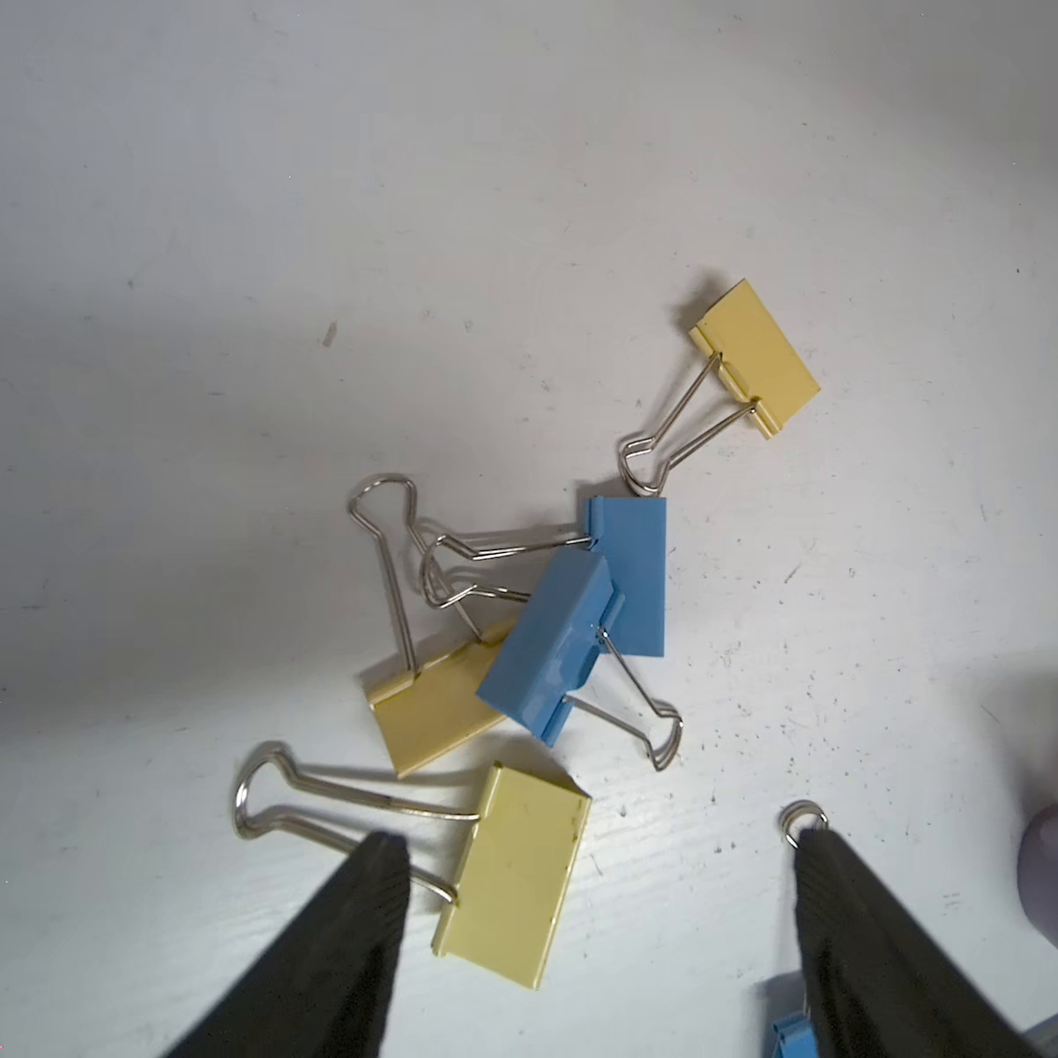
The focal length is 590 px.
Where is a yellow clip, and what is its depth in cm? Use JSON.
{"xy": [499, 920], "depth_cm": 17.3}
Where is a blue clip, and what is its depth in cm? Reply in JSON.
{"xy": [622, 519], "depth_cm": 20.3}
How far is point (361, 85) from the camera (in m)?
0.194
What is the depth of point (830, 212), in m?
0.269
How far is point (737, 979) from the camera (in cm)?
22.2
